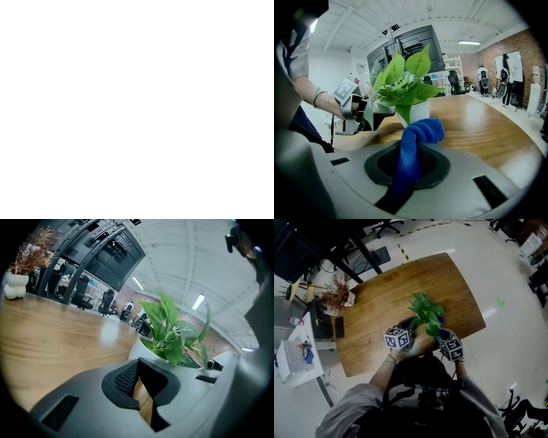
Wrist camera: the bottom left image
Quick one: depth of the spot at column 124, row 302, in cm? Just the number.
429.4
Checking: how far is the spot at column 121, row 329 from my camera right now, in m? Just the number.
0.403
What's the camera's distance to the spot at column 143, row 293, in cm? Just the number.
411.7
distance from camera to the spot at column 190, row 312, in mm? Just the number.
2936
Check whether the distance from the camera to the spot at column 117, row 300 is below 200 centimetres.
No
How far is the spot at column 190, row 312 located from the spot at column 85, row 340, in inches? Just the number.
167.8
